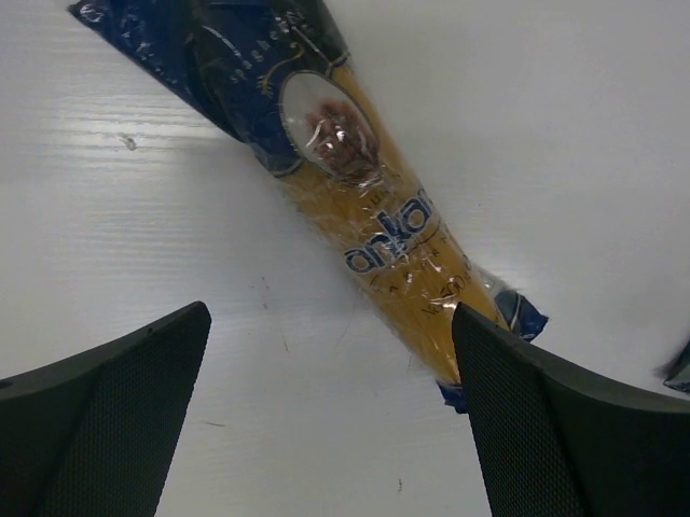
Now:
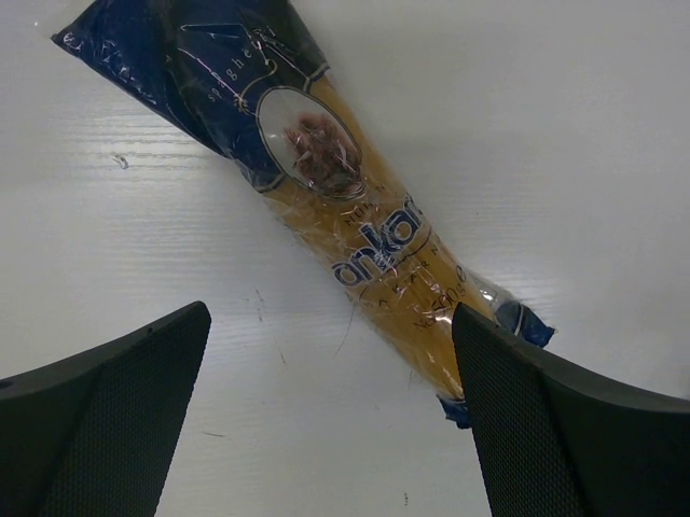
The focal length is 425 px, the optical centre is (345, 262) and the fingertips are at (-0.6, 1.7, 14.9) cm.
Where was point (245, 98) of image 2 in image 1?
[269, 81]
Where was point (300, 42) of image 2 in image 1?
[325, 27]
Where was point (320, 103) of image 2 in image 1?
[341, 90]
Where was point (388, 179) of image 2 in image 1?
[403, 167]
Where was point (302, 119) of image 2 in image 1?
[324, 104]
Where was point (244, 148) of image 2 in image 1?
[263, 131]
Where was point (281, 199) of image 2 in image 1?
[298, 185]
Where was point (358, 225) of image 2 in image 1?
[374, 212]
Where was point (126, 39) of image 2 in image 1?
[149, 14]
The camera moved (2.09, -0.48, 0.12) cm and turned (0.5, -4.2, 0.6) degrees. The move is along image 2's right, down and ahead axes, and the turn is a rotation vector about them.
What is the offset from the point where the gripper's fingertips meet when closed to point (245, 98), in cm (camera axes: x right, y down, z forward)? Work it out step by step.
In image 1: (269, 81)
Lens distortion: small
With the camera's turn undone = (269, 81) rotated by (-0.5, 4.2, -0.6) degrees = (299, 88)
Parallax in x = 299 - 245 = 54 px
Pixels from centre = 299 - 345 = -46 px
Depth = (focal length * move right - pixels from centre * move ahead) / parallax = (425 * 2.09 - (-46) * 0.12) / 54 = (888.25 - (-5.52)) / 54 = 893.77 / 54 = 16.6 cm
Right of the camera = (x - centre x) * depth / focal length = (245 - 345) * 16.6 / 425 = -3.9 cm
Down from the camera = (y - centre y) * depth / focal length = (98 - 262) * 16.6 / 425 = -6.4 cm
From the fingertips = (right, down, depth) - fingertips = (-3.9, -6.4, 16.6) - (-0.6, 1.7, 14.9) = (-3.3, -8.1, 1.7) cm
Between the fingers? no
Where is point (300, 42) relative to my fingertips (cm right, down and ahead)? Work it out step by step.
In image 1: (325, 27)
Lens distortion: small
With the camera's turn undone = (325, 27) rotated by (-0.5, 4.2, -0.6) degrees = (354, 32)
Parallax in x = 354 - 300 = 54 px
Pixels from centre = 354 - 345 = 9 px
Depth = (focal length * move right - pixels from centre * move ahead) / parallax = (425 * 2.09 - 9 * 0.12) / 54 = (888.25 - 1.08) / 54 = 887.17 / 54 = 16.4 cm
Right of the camera = (x - centre x) * depth / focal length = (300 - 345) * 16.4 / 425 = -1.7 cm
Down from the camera = (y - centre y) * depth / focal length = (42 - 262) * 16.4 / 425 = -8.5 cm
From the fingertips = (right, down, depth) - fingertips = (-1.7, -8.5, 16.4) - (-0.6, 1.7, 14.9) = (-1.1, -10.2, 1.5) cm
Between the fingers? no
